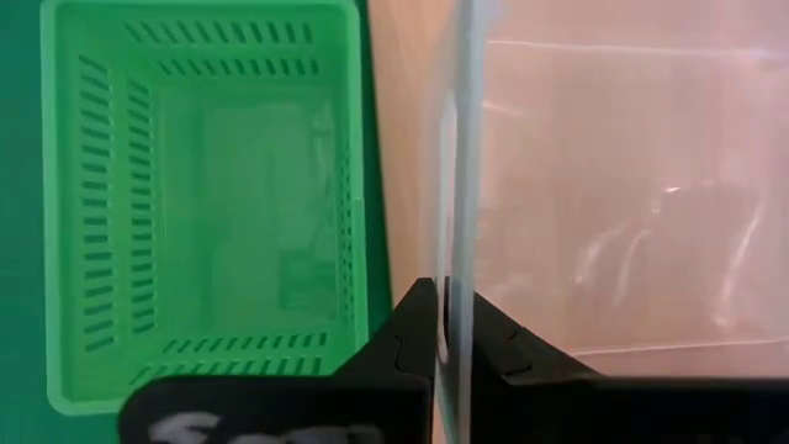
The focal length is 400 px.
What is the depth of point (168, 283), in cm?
19.3
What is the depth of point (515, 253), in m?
0.190
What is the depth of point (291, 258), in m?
0.201
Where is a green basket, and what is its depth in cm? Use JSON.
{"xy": [206, 273], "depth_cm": 19.7}
